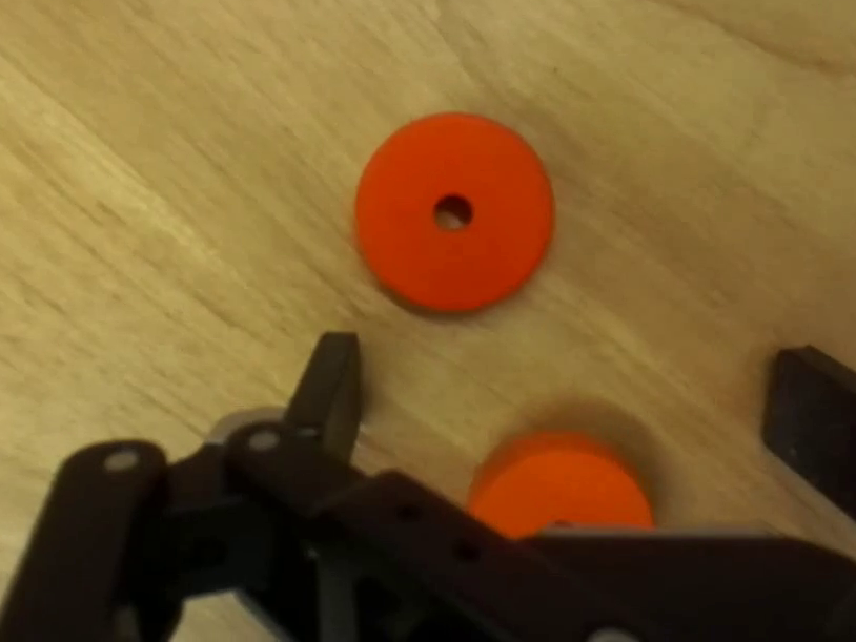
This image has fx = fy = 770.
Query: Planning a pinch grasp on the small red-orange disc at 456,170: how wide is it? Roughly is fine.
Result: It measures about 4 centimeters.
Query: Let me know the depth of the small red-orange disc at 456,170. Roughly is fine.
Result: Looks like 14 centimeters.
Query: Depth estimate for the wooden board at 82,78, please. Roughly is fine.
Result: The camera is 15 centimeters from the wooden board at 82,78.
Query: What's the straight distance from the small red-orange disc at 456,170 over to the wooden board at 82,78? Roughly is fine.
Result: About 7 centimeters apart.
